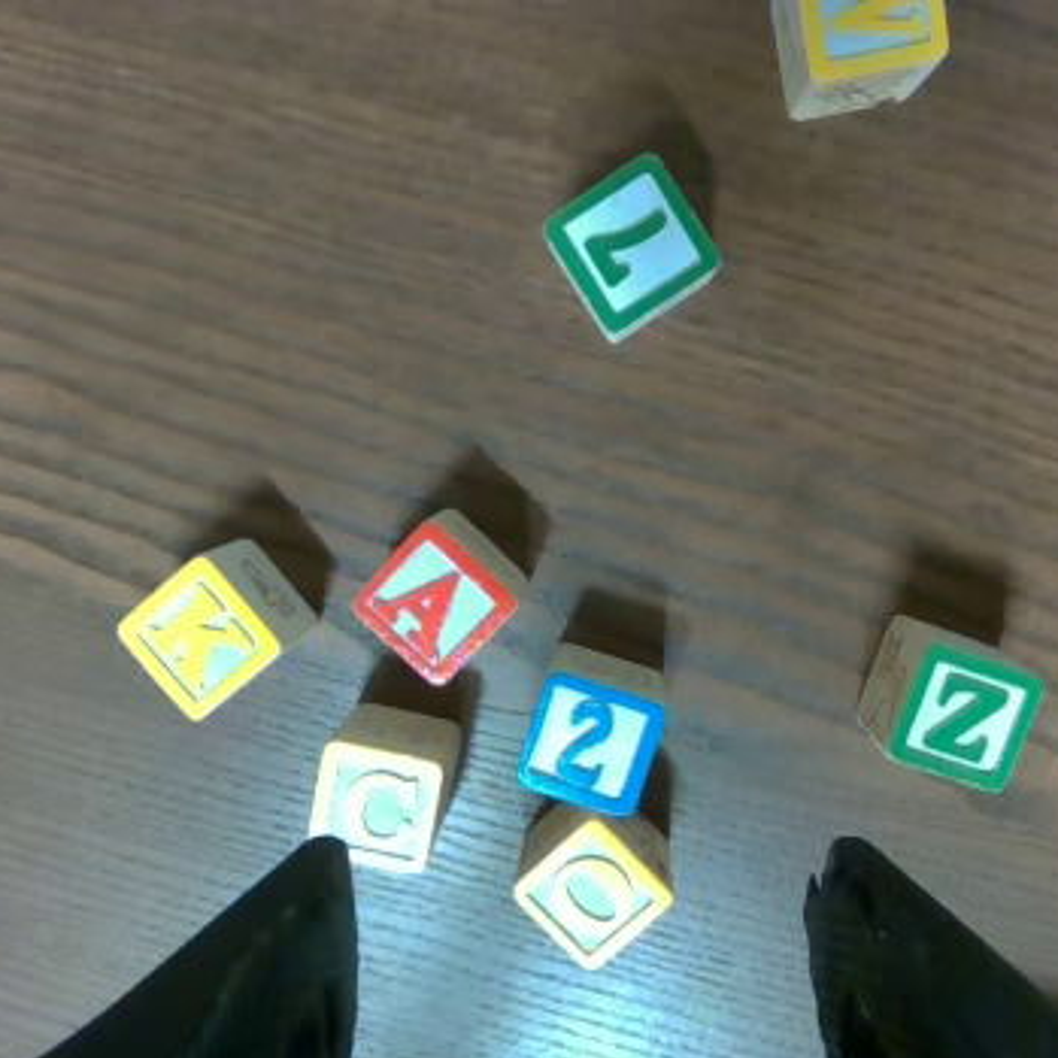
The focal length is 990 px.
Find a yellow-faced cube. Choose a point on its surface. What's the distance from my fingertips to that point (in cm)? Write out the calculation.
Where the fingertips would meet: pixel (564, 895), depth ≈ 9.5 cm
Yellow-faced cube: pixel (598, 880), depth ≈ 23.9 cm
Forward = object depth - fingertip depth = 23.9 - 9.5 = 14.4 cm
Right of the fingertips ≈ 0.7 cm
Down from the fingertips ≈ 4.7 cm
Total distance = sqrt(forward^2 + right^2 + down^2) = sqrt(14.4^2 + 0.7^2 + 4.7^2) = 15.2 cm
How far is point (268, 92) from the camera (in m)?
0.24
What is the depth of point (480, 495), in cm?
25.7
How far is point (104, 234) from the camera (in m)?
0.25
